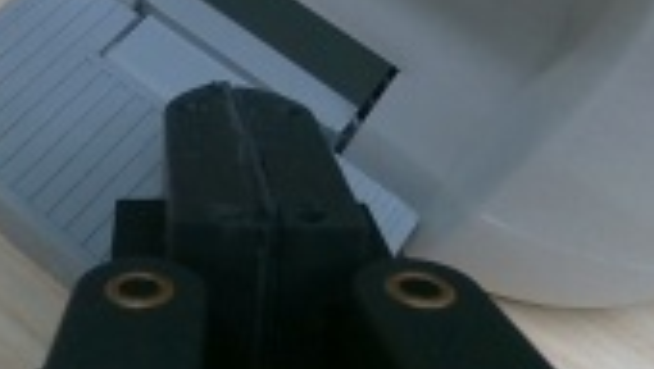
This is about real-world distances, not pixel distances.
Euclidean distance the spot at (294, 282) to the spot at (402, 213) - 5.4 cm
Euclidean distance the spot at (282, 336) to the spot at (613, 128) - 4.5 cm
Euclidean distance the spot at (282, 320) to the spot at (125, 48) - 6.4 cm
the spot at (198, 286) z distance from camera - 6.3 cm
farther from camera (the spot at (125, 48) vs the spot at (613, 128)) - the spot at (125, 48)
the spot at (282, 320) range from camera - 7.3 cm
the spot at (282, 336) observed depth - 7.4 cm
